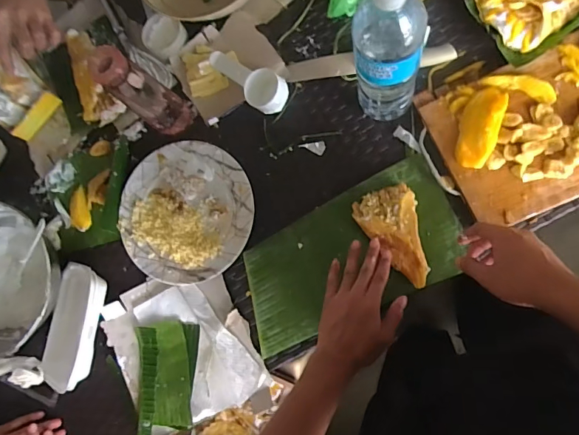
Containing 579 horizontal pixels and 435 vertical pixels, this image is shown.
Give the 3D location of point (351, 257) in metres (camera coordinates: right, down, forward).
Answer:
(0.083, 0.054, 0.566)

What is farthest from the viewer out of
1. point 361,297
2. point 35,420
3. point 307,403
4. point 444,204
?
point 35,420

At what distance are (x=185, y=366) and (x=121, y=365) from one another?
3.97 inches

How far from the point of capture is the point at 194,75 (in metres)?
0.670

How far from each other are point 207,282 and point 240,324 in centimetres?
8.0

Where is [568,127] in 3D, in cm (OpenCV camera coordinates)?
(35.9, -11.6, 54.0)

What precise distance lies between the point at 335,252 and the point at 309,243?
0.041m

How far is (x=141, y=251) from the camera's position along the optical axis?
0.664 metres

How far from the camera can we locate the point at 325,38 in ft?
2.136

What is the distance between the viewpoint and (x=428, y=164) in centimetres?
59.1

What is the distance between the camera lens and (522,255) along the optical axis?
0.423 m

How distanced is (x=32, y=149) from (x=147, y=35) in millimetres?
280

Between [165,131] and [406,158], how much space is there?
376mm

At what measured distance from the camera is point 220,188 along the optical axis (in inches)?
25.66

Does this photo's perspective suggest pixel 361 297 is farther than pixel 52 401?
No

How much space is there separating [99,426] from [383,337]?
46.6 cm

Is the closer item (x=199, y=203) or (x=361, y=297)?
(x=361, y=297)

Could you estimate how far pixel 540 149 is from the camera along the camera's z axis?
549 mm

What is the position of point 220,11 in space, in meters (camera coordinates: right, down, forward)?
(-0.112, -0.335, 0.682)

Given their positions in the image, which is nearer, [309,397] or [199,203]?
[309,397]

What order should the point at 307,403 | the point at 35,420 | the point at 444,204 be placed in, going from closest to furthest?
1. the point at 307,403
2. the point at 444,204
3. the point at 35,420

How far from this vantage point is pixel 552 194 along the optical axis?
542 mm

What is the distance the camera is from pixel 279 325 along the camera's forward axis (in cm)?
61.5
